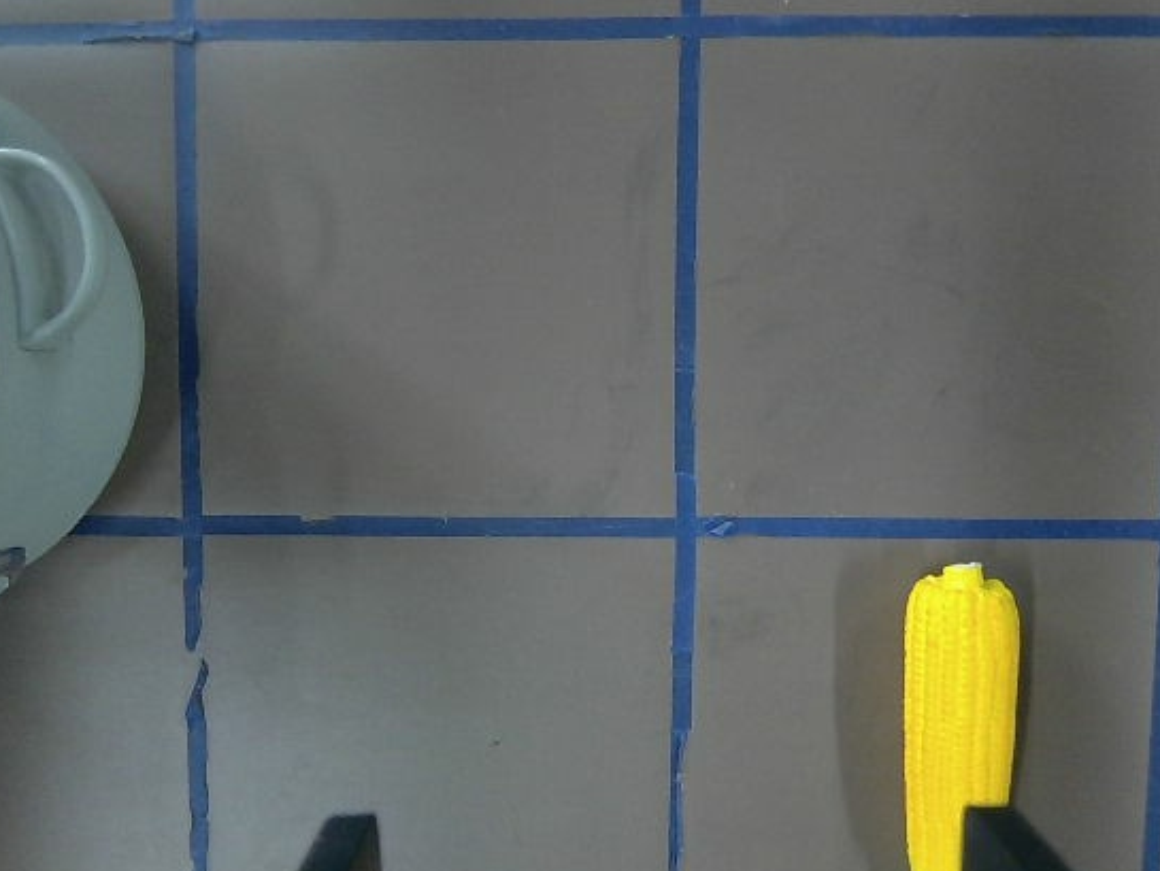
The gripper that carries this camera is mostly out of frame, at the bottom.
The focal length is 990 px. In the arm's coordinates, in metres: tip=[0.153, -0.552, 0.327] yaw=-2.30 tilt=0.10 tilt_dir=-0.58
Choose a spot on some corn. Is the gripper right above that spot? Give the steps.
Corn: pixel (963, 614)
Going straight down, the gripper lands at: (633, 594)
Gap right in the image ≈ 0.147 m
Gap up in the image ≈ -0.007 m
Image right, in the arm's axes = (cos(yaw), sin(yaw)) = (cos(-2.30), sin(-2.30)) = (-0.666, -0.746)
Image up, in the arm's axes = (-sin(yaw), cos(yaw)) = (0.746, -0.666)
Move = gap right × image right + gap up × image up = 0.147 × (-0.666, -0.746) + (-0.007) × (0.746, -0.666) = (-0.103, -0.105) m
Target = tip + move = (0.153, -0.552) + (-0.103, -0.105) = (0.050, -0.657) m
Length of the move = √((-0.103)² + (-0.105)²) = 0.147 m
Lined up (within 0.02 m)? 0.147 ≥ 0.02, so no
